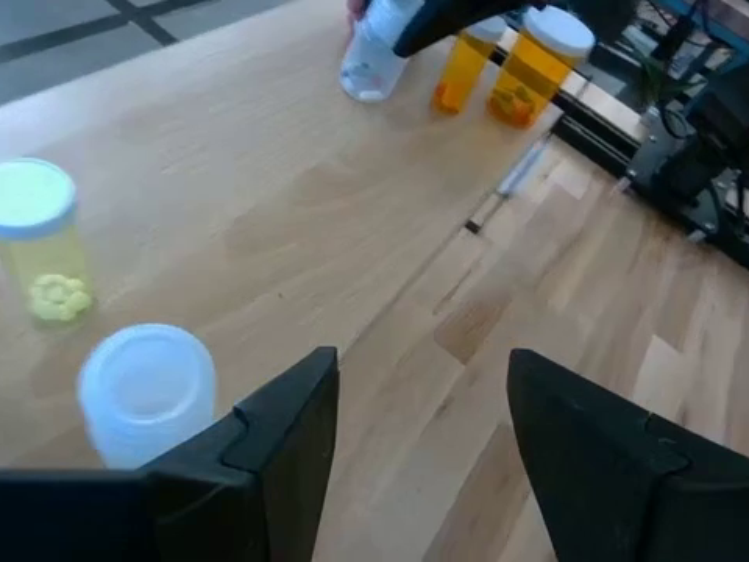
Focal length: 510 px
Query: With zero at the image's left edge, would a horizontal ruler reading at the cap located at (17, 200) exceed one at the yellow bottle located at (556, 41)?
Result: No
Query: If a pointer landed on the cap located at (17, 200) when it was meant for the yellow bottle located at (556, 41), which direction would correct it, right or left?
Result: Right
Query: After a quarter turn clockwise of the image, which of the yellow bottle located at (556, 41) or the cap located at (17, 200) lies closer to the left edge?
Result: The cap
